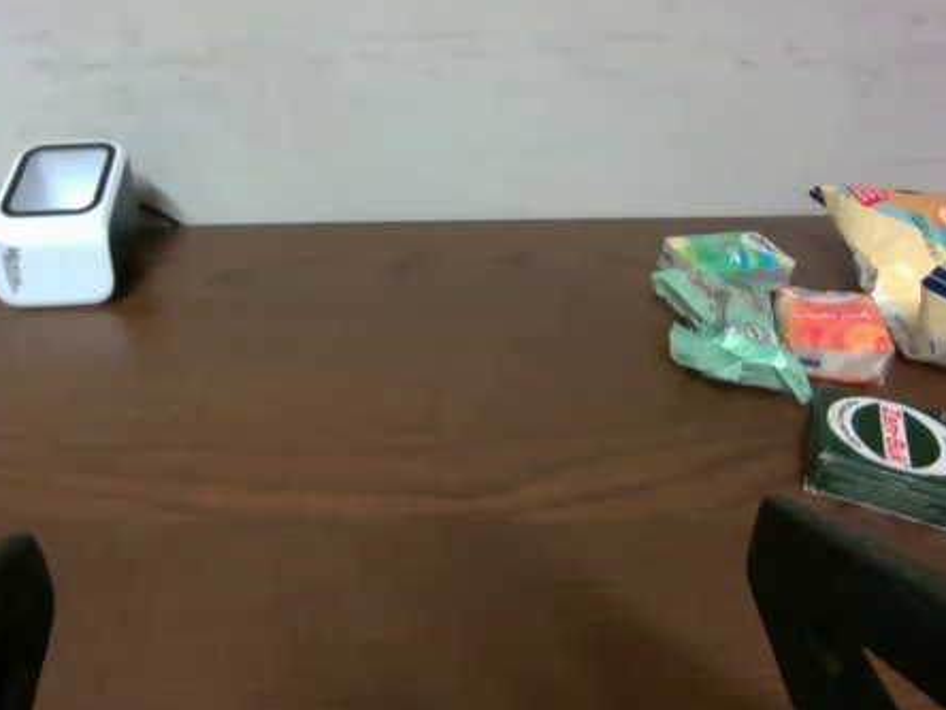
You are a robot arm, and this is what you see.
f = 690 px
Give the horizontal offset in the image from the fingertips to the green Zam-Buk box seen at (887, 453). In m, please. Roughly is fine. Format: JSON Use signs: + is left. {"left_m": -0.23}
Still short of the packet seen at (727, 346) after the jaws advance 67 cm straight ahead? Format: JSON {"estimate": false}
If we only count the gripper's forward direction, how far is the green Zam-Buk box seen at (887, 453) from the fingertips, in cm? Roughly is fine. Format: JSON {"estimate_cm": 19}
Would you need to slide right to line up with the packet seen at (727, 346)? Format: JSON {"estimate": true}
